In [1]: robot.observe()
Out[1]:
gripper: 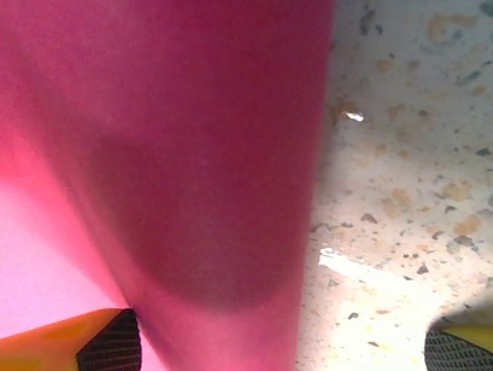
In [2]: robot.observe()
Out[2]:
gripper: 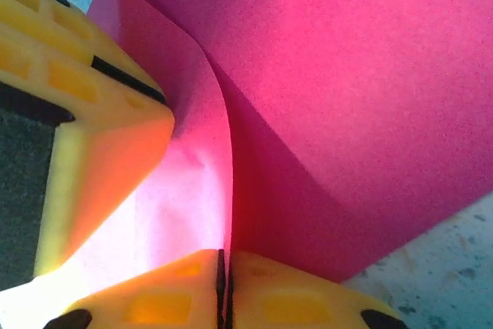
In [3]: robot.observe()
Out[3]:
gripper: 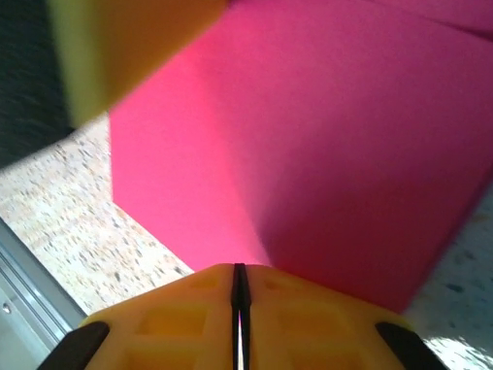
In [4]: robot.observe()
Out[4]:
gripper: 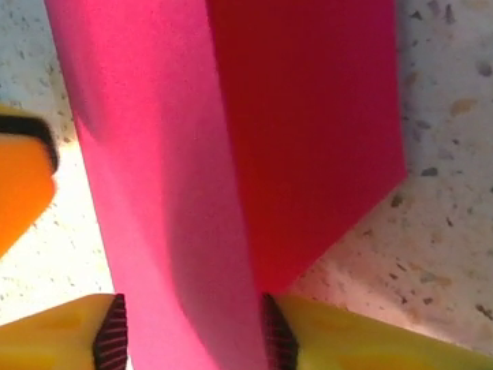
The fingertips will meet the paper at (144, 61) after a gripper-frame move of 0.01 meters left, 0.04 meters up and 0.01 meters forward.
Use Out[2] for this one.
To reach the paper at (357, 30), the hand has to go right.
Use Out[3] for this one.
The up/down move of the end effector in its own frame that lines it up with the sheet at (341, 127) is 0.04 meters up.
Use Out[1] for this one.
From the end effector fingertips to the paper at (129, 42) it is 0.06 meters.
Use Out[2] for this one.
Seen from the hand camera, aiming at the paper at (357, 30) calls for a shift up.
